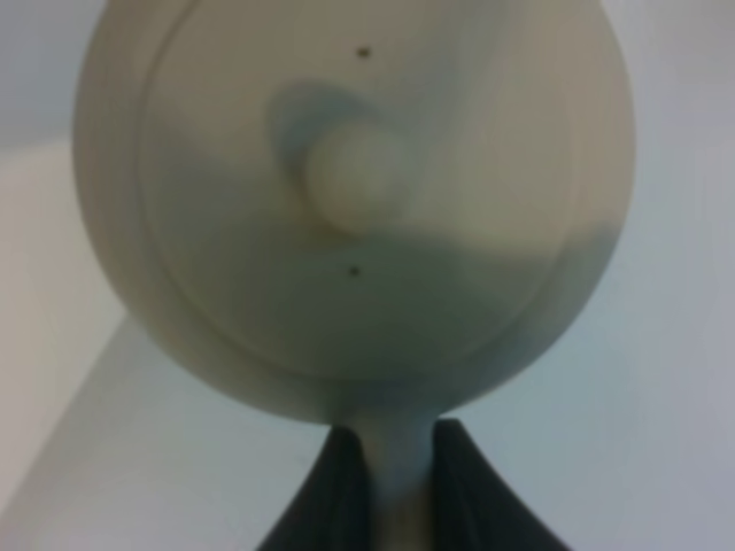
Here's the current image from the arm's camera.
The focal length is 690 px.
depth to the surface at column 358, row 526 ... 93 mm
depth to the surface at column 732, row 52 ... 192 mm
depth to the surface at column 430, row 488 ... 108 mm
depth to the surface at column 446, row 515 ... 95 mm
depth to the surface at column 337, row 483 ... 94 mm
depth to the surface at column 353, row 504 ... 90 mm
